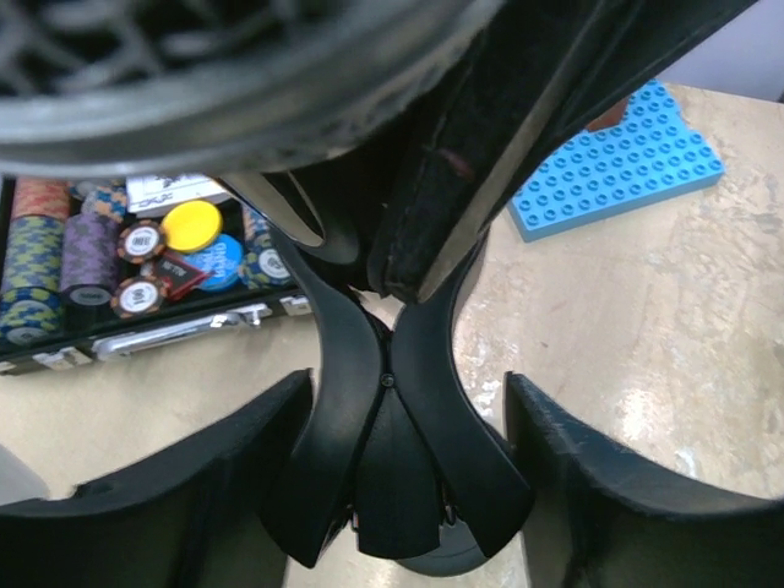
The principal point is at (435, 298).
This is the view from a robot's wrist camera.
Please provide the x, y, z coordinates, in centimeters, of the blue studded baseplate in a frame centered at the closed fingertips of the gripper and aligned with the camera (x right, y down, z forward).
(19.2, -14.6, 31.9)

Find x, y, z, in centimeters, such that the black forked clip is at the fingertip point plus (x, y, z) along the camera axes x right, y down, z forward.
(0.1, 0.8, -4.8)

